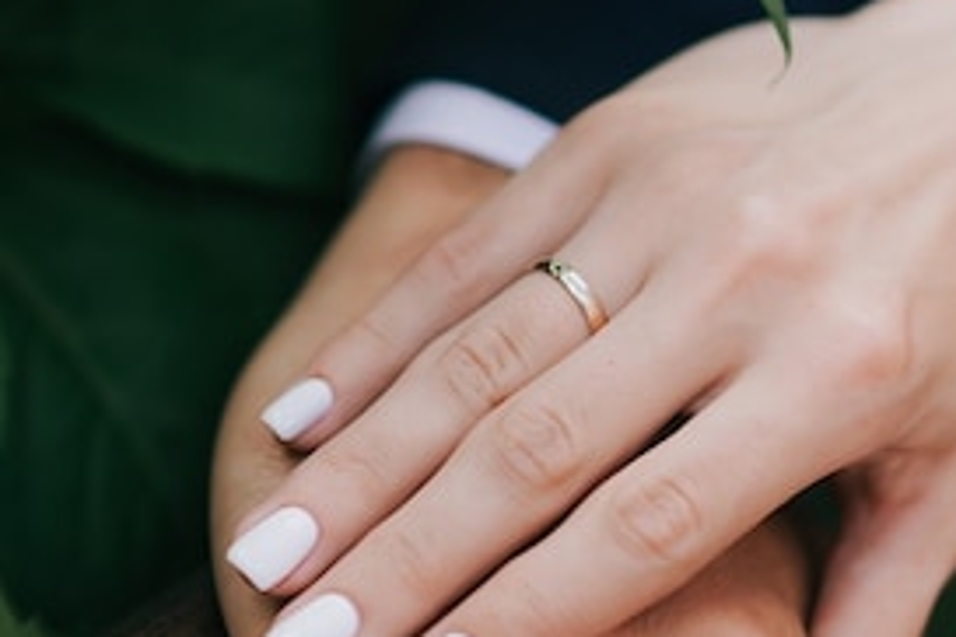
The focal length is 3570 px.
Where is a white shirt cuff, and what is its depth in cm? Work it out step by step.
Location: (460, 124)
Endpoints: (376, 120), (555, 131)
Apparent span = sqrt((555 - 376)**2 + (131 - 120)**2) = 179 px
Physical span ~ 3.2 cm
Distance = focal length * physical span / apparent span = 3570 * 3.2 / 179 = 63.8 cm
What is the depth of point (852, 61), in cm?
61.4
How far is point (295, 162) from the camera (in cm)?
62.2
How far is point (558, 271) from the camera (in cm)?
58.8
